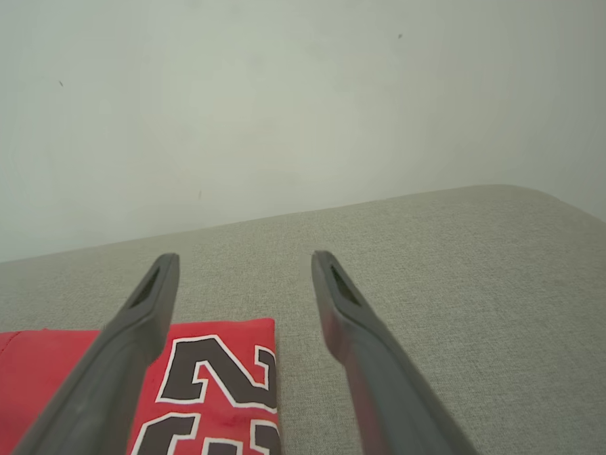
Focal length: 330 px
Query: quick q: the point at (126, 340) farther from cam than the garment near (27, 390)? Reply YES or NO.
Result: NO
Query: quick q: the point at (330, 146) farther from cam than the point at (497, 249)? Reply YES or NO.
Result: YES
Query: quick q: the point at (587, 248) farther from cam than the point at (477, 168)? Reply YES or NO.
Result: NO
Query: quick q: the point at (337, 80) farther from cam than the point at (286, 437)? Reply YES or NO.
Result: YES
Query: Any idea how far the point at (286, 437) is from the point at (587, 248) (centimeters)? Roughly is fine. Digits only.
Result: 32
